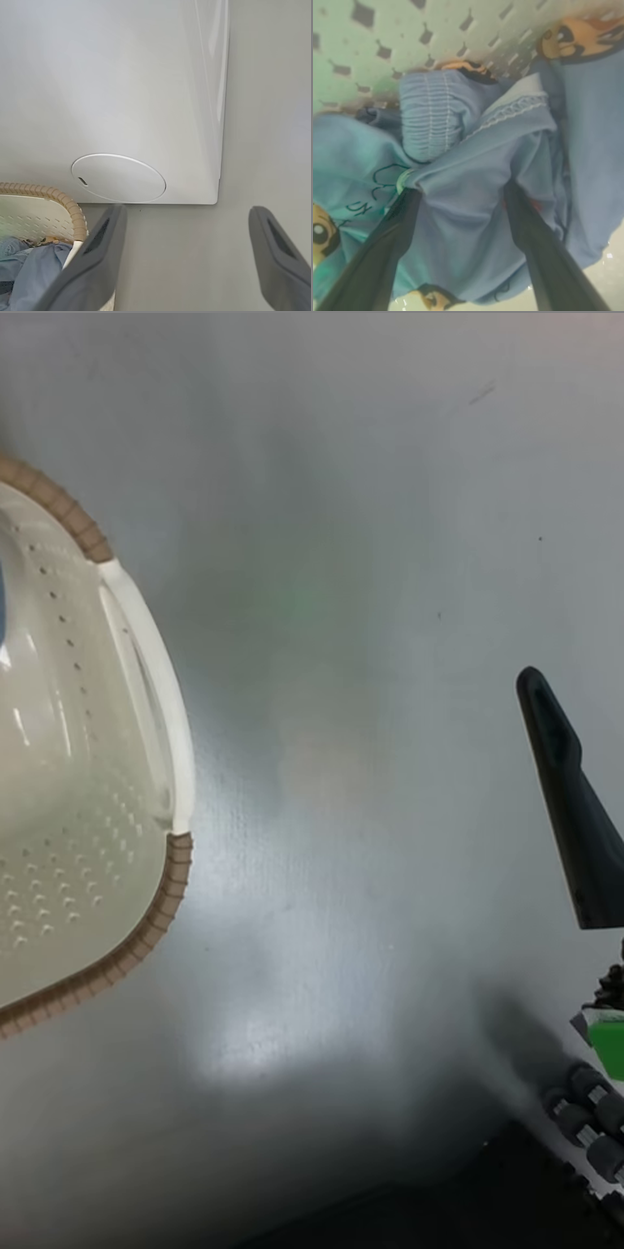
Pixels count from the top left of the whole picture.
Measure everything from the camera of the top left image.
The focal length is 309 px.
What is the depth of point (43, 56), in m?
0.207
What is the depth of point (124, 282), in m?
0.345
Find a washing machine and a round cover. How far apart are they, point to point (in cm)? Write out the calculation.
Washing machine: at (58, 64), depth ≈ 21.1 cm
Round cover: at (118, 178), depth ≈ 33.0 cm
Offset in the image plane ≈ 8.6 cm
Depth offset = 33.0 − 21.1 = 11.9 cm
Straight-line distance = √(offset in the image plane² + depth offset²) = √(8.6² + 11.9²) = 14.7 cm
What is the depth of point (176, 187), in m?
0.333
